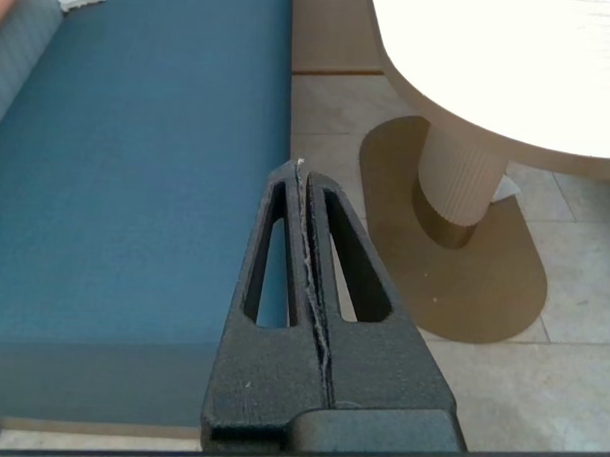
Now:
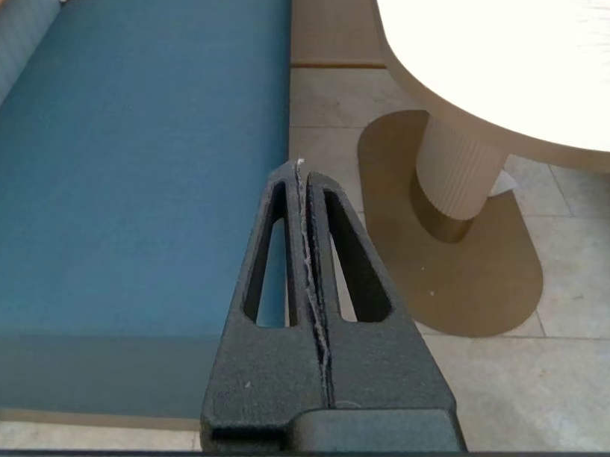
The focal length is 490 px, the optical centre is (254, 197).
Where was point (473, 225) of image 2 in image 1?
[476, 230]
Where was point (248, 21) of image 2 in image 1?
[249, 29]
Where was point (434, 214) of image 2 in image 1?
[436, 220]
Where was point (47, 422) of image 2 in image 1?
[50, 430]
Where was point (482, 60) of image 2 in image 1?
[480, 68]
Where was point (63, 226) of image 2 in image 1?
[66, 235]
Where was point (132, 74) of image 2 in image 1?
[134, 83]
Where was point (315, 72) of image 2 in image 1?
[316, 80]
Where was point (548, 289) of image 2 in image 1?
[552, 294]
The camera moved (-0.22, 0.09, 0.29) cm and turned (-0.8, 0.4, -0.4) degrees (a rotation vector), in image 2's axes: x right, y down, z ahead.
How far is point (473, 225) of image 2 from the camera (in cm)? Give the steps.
Same point in image 1: (476, 230)
Lens distortion: small
Without the rotation = (476, 230) rotated by (0.8, -0.4, 0.4) degrees = (471, 225)
Disparity in x = 471 - 473 = -2 px, too small to triangulate
Estimated depth ≈ 122.8 cm
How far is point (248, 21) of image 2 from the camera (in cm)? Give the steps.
Same point in image 1: (249, 29)
Lens distortion: small
Without the rotation = (249, 29) rotated by (0.8, -0.4, 0.4) degrees = (247, 21)
Disparity in x = 247 - 248 = -1 px, too small to triangulate
Estimated depth ≈ 99.8 cm
